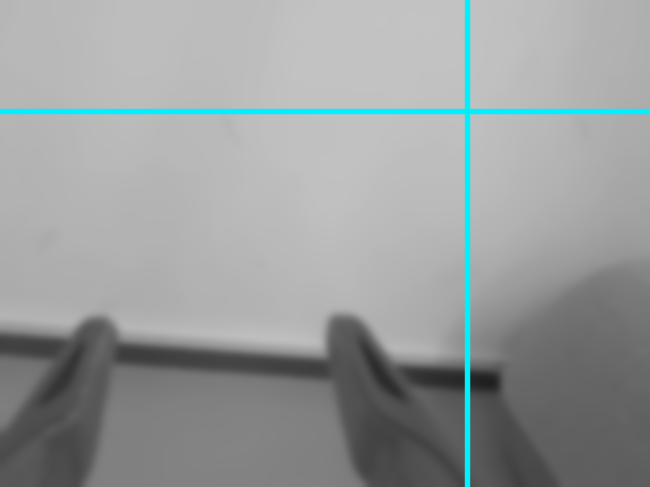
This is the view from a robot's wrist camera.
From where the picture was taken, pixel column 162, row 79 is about 563 millimetres away.
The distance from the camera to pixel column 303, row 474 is 667 millimetres.
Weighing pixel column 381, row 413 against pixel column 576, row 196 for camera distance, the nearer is pixel column 381, row 413.
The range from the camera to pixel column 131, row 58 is 543 millimetres.
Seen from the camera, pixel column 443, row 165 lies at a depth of 705 millimetres.
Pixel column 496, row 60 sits 656 millimetres from the camera.
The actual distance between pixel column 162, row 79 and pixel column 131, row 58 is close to 39 millimetres.
